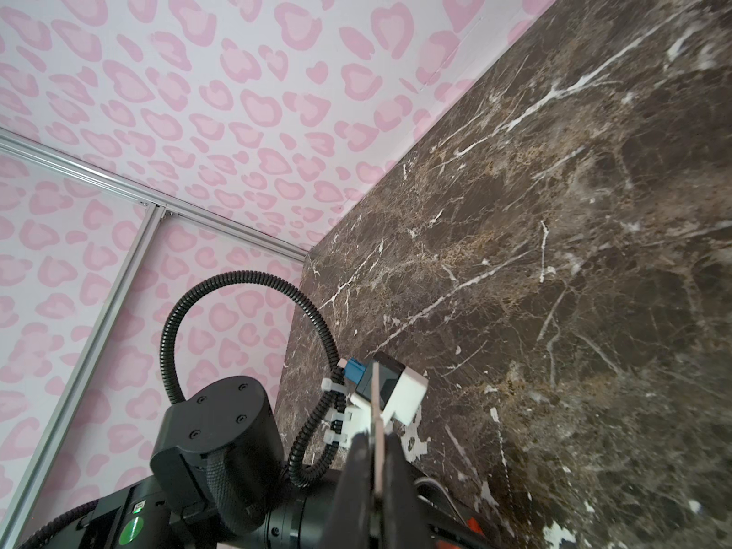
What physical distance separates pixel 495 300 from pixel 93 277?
2.772ft

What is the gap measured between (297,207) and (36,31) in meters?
0.49

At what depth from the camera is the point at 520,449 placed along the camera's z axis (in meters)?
0.23

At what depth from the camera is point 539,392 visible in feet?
0.77

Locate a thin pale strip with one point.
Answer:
(376, 404)

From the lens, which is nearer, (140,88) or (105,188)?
(140,88)

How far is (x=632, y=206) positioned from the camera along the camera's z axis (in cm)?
21.5

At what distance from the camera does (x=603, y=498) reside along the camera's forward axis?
18.3 centimetres

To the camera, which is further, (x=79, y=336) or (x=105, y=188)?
(x=105, y=188)

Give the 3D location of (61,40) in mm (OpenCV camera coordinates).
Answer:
(-489, -352, 507)

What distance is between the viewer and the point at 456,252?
36.1 cm

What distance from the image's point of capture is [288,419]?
65.6cm

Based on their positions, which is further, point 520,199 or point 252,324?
point 252,324

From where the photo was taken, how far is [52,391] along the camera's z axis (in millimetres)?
620

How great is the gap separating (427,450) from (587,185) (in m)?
0.27

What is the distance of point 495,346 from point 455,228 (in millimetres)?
149

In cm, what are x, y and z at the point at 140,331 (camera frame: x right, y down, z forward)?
(-52.2, 12.4, 72.5)

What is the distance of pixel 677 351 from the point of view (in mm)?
174
